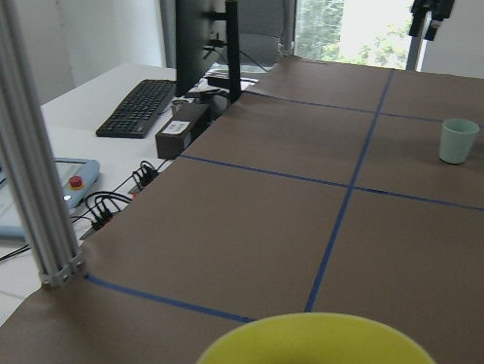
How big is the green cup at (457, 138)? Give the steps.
Physical span ≈ 10.4 cm
Opposite edges: (451, 162), (462, 119)
Span in the image = √((462 − 451)² + (162 − 119)²) = 44 px
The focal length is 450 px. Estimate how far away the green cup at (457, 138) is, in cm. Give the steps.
Depth = focal length × physical span ÷ span in the image = 450 × 10.4 ÷ 44 = 106.4 cm
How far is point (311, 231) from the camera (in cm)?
81.2
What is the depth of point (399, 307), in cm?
66.9
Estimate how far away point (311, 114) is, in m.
1.22
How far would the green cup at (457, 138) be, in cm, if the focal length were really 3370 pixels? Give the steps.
Depth = focal length × physical span ÷ span in the image = 3370 × 10.4 ÷ 44 = 796.5 cm
